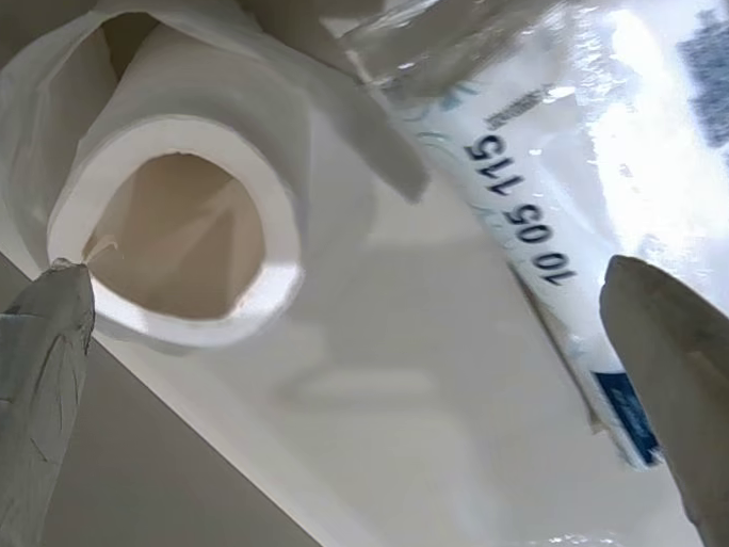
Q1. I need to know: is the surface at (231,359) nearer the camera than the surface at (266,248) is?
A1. No.

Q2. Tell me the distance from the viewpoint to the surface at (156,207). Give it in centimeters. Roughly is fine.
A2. 16

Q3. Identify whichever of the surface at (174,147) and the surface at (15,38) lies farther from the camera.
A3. surface at (15,38)

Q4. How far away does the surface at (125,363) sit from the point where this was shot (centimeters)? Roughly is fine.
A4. 29

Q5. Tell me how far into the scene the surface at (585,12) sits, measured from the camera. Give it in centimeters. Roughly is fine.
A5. 19

